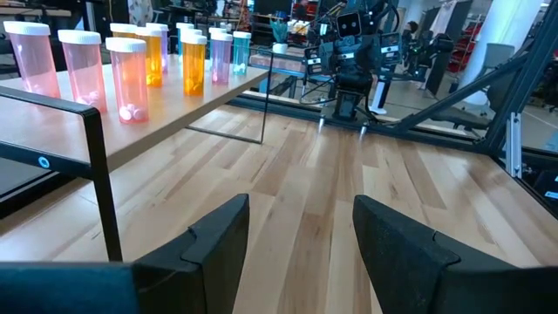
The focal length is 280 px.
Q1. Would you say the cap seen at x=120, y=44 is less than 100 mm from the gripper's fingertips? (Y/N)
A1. N

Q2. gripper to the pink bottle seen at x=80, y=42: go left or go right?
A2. left

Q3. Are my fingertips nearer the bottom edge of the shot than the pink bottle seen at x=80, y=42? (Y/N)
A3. Y

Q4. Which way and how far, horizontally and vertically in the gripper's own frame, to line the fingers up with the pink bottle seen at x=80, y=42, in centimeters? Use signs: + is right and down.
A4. (-15.5, -6.6)

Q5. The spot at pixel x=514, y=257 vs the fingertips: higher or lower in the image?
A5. lower

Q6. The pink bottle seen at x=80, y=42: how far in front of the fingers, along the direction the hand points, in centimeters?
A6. 12.1

